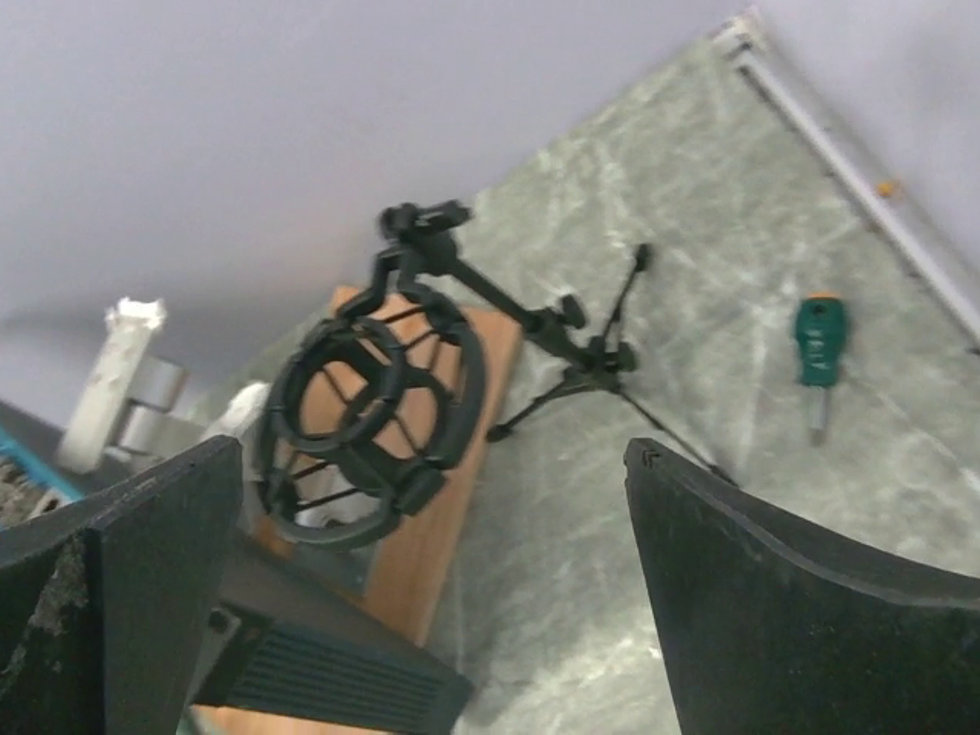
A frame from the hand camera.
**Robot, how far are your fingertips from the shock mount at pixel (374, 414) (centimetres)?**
6.5

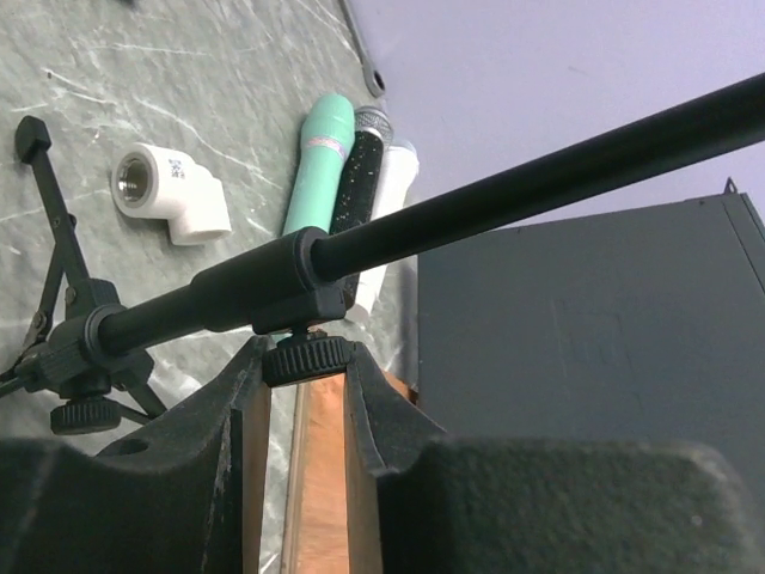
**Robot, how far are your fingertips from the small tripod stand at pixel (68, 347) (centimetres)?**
8.0

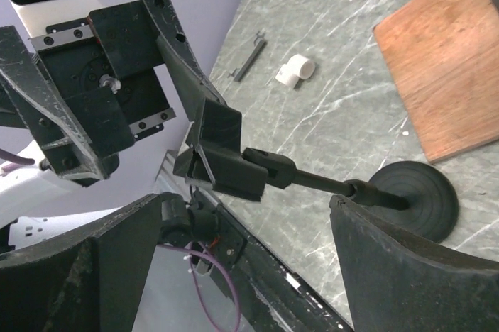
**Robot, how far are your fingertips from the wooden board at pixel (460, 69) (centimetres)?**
34.3

